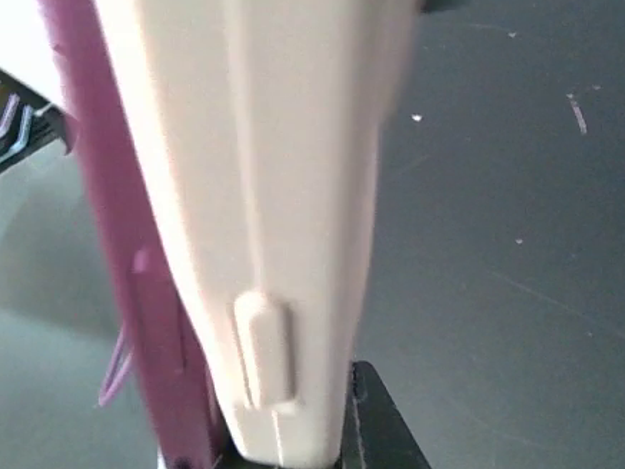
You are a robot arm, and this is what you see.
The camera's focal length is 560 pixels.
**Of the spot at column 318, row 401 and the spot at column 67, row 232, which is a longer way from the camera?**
the spot at column 67, row 232

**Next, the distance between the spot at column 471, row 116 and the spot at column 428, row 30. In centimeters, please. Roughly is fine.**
approx. 13 cm

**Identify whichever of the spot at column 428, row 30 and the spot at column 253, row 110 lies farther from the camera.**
the spot at column 428, row 30

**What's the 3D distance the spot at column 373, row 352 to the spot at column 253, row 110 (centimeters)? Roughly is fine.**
approx. 37 cm

